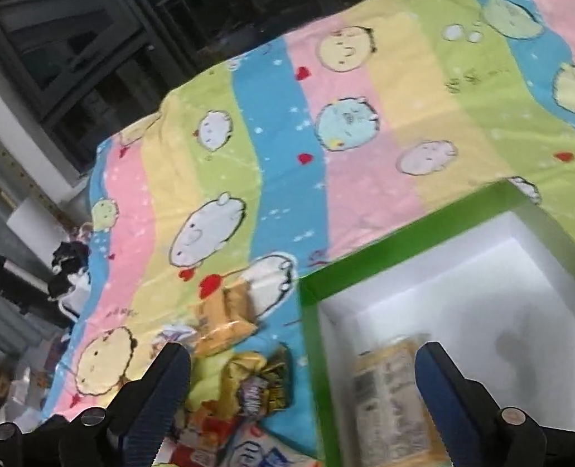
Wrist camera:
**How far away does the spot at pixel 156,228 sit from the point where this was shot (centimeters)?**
65.6 cm.

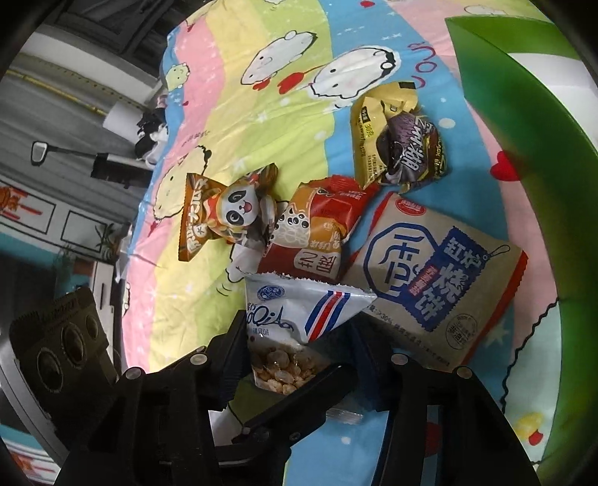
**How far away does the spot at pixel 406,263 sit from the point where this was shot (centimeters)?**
10.2 cm.

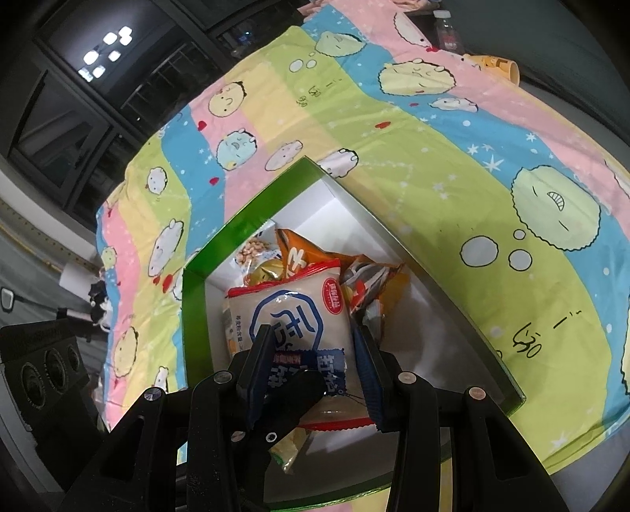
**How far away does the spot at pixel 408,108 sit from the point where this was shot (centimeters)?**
30.0 cm.

